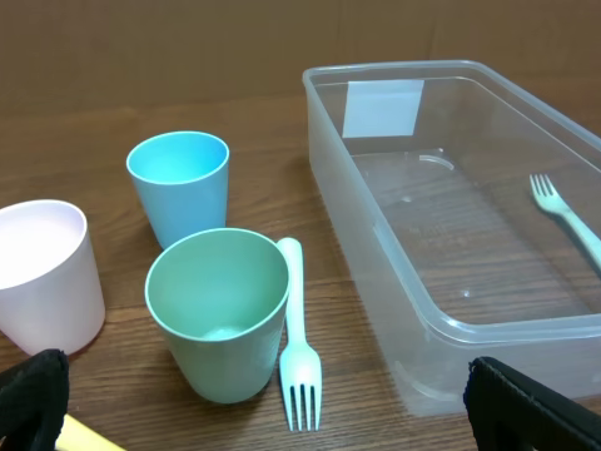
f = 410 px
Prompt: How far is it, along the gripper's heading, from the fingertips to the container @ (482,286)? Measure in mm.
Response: 190 mm more.

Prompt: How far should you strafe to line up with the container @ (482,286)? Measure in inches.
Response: It's 6.4 in right.

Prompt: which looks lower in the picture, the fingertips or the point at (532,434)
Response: In the picture, the point at (532,434) appears lower than the fingertips.

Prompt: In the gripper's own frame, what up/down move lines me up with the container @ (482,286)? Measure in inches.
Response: Move 4.2 in down.

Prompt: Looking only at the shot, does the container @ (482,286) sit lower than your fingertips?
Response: No.

